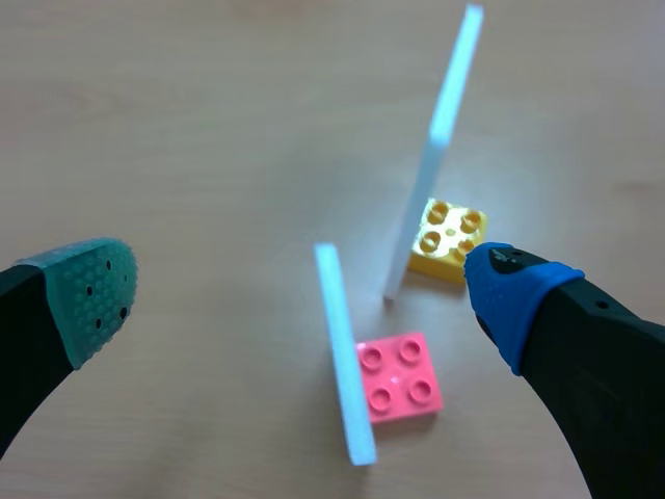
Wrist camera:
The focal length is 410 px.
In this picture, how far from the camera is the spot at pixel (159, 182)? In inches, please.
9.8 inches.

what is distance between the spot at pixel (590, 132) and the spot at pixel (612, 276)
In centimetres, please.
9.9 centimetres.

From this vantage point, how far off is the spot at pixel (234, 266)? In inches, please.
8.7 inches.

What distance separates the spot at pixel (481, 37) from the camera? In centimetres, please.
29.8 centimetres.

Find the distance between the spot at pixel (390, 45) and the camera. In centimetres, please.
29.7 centimetres.

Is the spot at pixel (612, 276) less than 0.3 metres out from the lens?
Yes.

